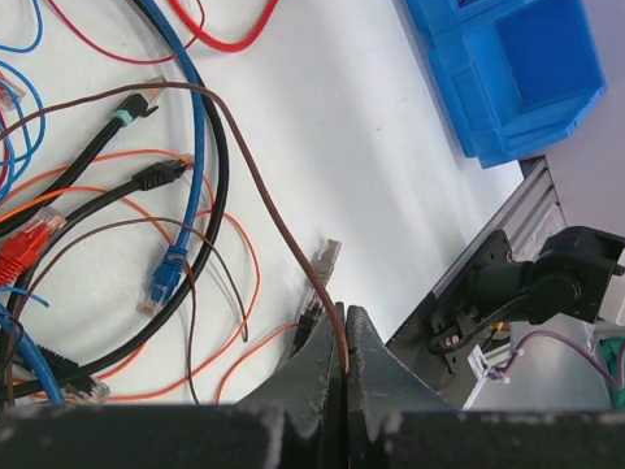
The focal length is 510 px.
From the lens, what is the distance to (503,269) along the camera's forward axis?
19.78 inches

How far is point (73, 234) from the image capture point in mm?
279

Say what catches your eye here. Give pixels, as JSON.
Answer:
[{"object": "thin brown cable", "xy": [264, 190]}, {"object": "blue cable", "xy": [199, 137]}]

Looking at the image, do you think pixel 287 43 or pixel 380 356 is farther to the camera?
pixel 287 43

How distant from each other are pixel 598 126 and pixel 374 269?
0.454 metres

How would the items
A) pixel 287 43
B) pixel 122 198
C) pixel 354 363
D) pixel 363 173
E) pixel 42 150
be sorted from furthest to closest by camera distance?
pixel 363 173
pixel 287 43
pixel 122 198
pixel 42 150
pixel 354 363

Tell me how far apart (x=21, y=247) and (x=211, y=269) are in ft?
0.376

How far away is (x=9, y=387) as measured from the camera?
234mm

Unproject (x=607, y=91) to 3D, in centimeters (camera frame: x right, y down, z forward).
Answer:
(39.5, -19.2, 65.6)

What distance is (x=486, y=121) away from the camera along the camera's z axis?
1.751ft

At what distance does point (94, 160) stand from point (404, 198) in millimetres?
290

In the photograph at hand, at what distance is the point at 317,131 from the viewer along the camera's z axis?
42.3 cm

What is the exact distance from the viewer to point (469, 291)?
51.7 cm

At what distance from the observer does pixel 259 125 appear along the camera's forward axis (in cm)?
38.1

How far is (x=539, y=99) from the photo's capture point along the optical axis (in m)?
0.698

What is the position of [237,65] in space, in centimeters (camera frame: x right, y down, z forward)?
(-5.4, -12.2, 37.6)

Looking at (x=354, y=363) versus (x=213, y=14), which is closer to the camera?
(x=354, y=363)

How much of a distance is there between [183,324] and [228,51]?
0.632 ft
